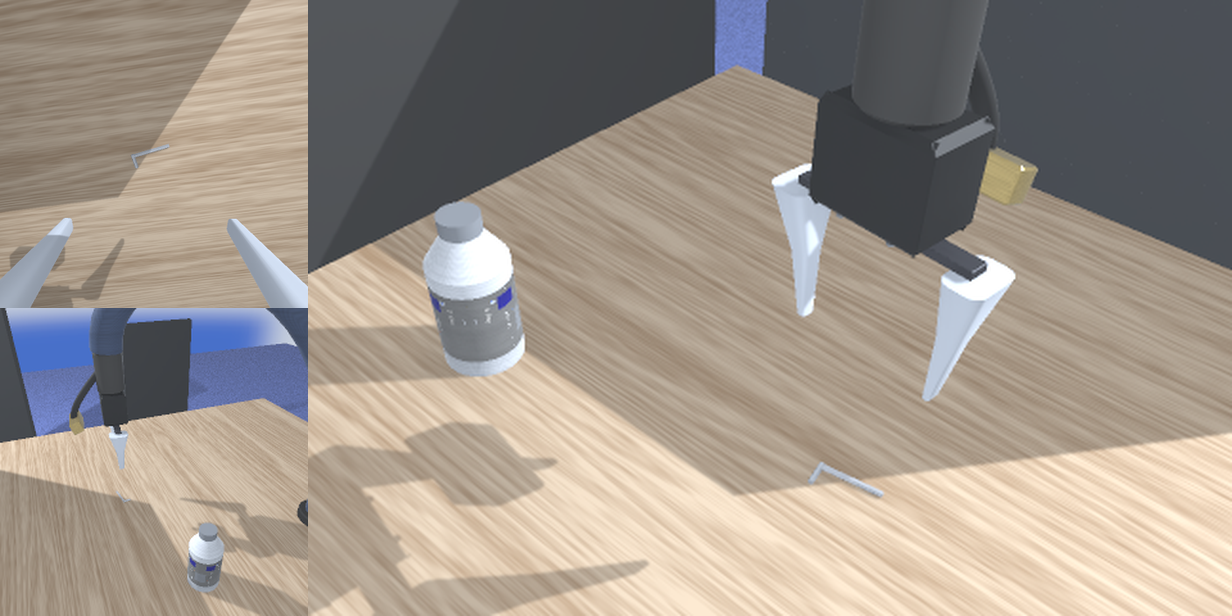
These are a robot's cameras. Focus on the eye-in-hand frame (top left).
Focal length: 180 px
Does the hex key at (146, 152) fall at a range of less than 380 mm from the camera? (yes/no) yes
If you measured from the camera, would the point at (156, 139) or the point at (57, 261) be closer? point at (156, 139)
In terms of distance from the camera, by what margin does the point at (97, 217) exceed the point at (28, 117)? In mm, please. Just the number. 52
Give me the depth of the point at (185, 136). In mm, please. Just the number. 213
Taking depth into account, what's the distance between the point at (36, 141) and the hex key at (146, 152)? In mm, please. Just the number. 133
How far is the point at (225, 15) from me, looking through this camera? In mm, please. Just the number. 174
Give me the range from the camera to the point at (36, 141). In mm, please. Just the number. 205
